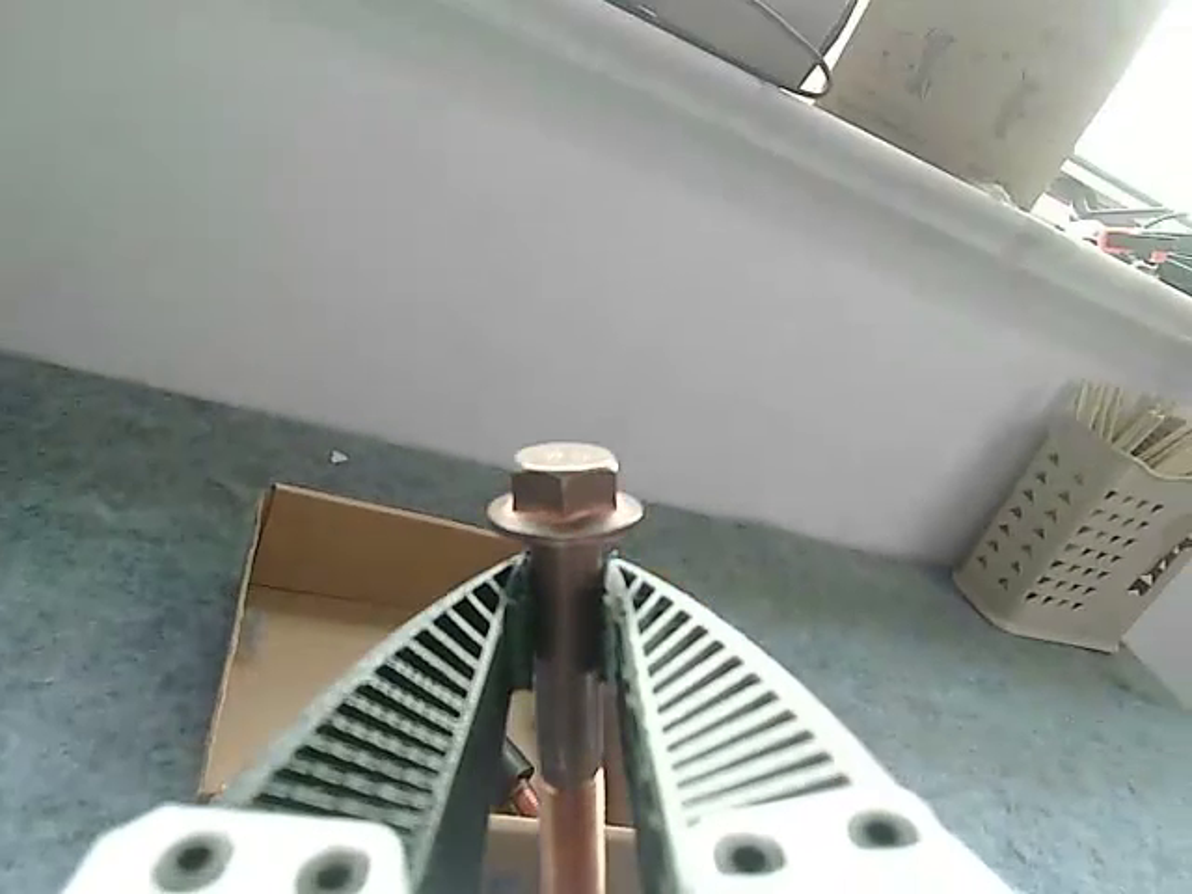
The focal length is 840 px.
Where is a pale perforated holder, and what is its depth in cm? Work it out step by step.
Location: (1097, 544)
Opposite edges: (1024, 634), (1141, 462)
Span in pixels = √((1141 − 1024)² + (634 − 462)²) = 208 px
Real span ≈ 15.5 cm
Depth = focal length × real span / span in pixels = 840 × 15.5 / 208 = 62.6 cm
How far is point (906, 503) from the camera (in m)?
0.636
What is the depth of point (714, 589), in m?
0.515
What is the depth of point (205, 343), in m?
0.454
